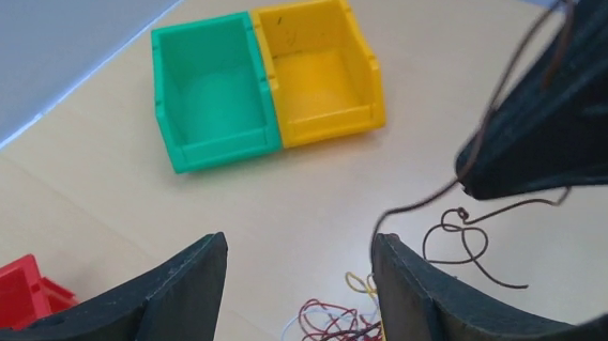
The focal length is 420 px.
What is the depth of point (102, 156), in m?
0.50
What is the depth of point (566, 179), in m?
0.13
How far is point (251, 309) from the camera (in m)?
0.40
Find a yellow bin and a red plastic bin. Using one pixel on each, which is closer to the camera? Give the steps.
Yellow bin: pixel (320, 62), depth: about 56.4 cm
Red plastic bin: pixel (11, 296), depth: about 36.1 cm
Comparison: 36.1 < 56.4
Answer: red plastic bin
